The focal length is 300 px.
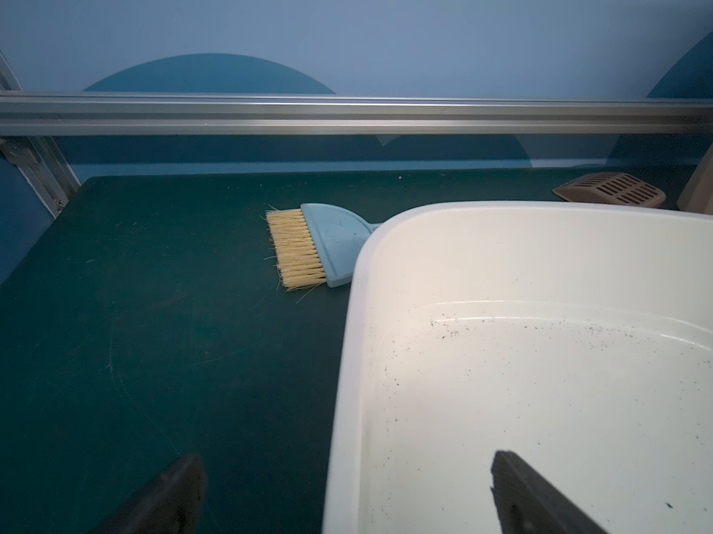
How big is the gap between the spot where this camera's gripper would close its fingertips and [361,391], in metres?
0.018

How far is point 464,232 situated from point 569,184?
0.940 ft

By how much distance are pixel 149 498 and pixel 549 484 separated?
97 millimetres

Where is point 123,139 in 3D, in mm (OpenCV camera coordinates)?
(-266, -136, 339)

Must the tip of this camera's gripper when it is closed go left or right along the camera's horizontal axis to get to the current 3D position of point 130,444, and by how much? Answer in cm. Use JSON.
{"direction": "left", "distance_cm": 12.8}

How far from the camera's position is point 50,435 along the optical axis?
0.167 meters

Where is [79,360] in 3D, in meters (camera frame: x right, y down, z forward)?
(-0.191, 0.060, 0.199)

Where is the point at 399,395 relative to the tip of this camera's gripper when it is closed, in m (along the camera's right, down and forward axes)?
(0.029, 0.023, 0.093)

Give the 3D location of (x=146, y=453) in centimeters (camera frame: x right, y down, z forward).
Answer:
(-12.0, 9.9, 16.3)

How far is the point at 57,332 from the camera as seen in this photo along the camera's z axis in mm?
212

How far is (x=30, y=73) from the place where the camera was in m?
0.315

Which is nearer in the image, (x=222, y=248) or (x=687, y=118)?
(x=222, y=248)

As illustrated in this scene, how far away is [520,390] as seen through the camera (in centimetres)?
19.4

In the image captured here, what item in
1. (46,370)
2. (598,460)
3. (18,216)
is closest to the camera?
(598,460)

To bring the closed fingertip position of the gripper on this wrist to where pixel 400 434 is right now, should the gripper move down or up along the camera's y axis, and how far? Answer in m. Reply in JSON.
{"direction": "down", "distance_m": 0.038}

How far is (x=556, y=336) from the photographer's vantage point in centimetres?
22.2

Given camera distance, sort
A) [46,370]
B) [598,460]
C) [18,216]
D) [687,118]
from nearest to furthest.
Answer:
[598,460] → [46,370] → [18,216] → [687,118]

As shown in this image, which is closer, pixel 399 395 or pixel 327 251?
pixel 399 395

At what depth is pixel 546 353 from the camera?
0.697 ft

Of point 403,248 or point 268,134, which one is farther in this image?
point 268,134

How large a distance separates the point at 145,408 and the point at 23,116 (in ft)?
1.048

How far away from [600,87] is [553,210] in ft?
1.172

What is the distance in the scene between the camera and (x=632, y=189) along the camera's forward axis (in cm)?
34.8

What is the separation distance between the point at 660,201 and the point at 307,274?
0.395 m

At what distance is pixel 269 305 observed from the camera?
0.236m

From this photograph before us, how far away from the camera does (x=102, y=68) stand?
1.055 feet

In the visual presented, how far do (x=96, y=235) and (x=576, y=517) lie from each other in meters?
0.379
